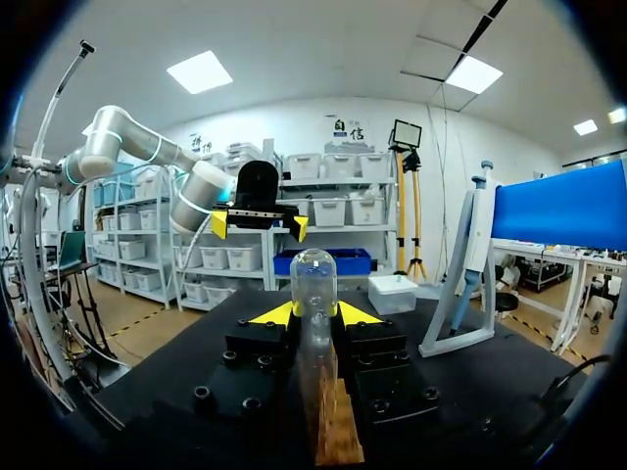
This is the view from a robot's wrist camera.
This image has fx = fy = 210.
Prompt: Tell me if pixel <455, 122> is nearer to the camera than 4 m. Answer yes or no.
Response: Yes.

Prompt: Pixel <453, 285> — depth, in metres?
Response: Approximately 0.256 m.

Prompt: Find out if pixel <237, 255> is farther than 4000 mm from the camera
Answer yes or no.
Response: No.

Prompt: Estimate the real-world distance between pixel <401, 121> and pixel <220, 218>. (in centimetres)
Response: Approximately 168.7 cm.

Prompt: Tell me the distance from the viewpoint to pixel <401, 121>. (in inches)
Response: Approximately 56.4 in.

